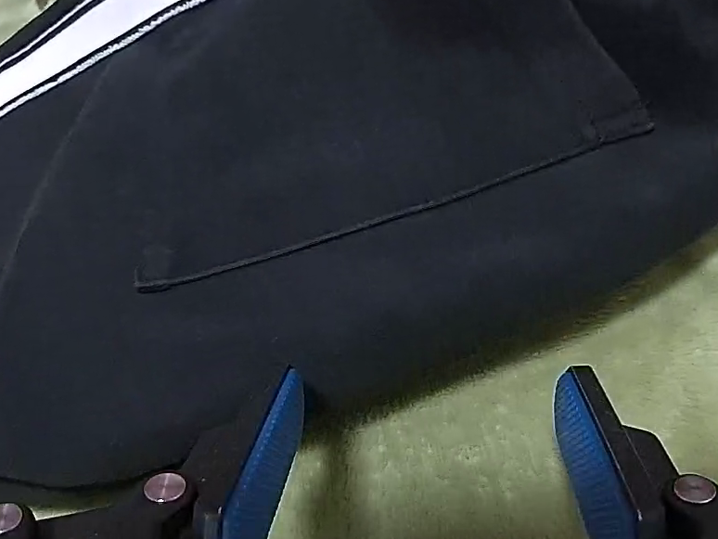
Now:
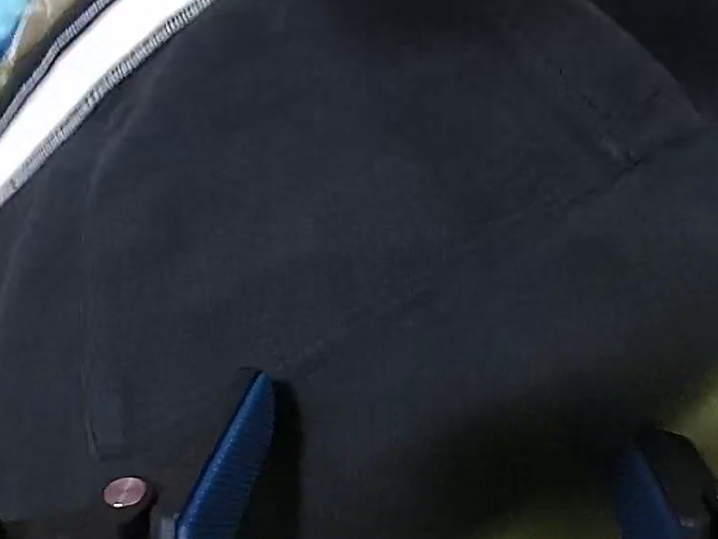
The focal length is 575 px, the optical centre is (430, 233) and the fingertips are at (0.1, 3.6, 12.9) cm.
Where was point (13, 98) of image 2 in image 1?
[74, 6]
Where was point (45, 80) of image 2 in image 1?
out of view
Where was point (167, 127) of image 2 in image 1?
[231, 57]
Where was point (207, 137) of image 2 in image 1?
[267, 72]
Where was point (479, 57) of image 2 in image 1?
[497, 55]
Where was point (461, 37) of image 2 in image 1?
[486, 32]
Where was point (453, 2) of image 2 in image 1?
[484, 7]
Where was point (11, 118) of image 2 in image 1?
[68, 23]
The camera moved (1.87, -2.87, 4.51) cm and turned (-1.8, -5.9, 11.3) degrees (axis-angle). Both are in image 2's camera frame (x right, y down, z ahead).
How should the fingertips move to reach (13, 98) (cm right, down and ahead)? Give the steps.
Match in image 1: (74, 6)
Lens distortion: too large to triangulate
Depth: about 23.5 cm
Right of the camera: about -21.7 cm
Down from the camera: about -7.0 cm
Offset = (right, down, depth) - fingertips = (-21.7, -7.0, 23.5) - (0.1, 3.6, 12.9) = (-21.8, -10.6, 10.6) cm
If I closed now, would that point be between the fingertips? no
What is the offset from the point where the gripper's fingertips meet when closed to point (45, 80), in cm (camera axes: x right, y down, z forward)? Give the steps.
Match in image 1: out of view, so can't triangulate
Depth: about 22.5 cm
Right of the camera: about -18.6 cm
Down from the camera: about -7.4 cm
Offset = (right, down, depth) - fingertips = (-18.6, -7.4, 22.5) - (0.1, 3.6, 12.9) = (-18.7, -11.0, 9.6) cm
If I closed now, would that point be between the fingertips? no
